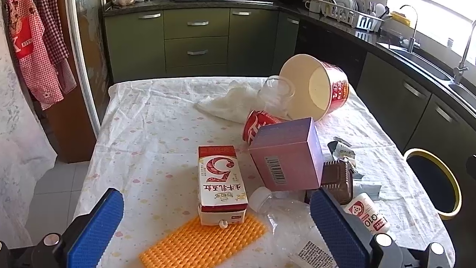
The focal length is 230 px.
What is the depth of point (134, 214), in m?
0.268
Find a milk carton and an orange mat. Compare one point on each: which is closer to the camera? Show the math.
Milk carton: at (221, 184), depth ≈ 26.1 cm
Orange mat: at (200, 251), depth ≈ 21.7 cm
Comparison: 21.7 < 26.1
Answer: orange mat
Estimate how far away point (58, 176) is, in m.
1.129
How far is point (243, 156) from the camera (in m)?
0.363
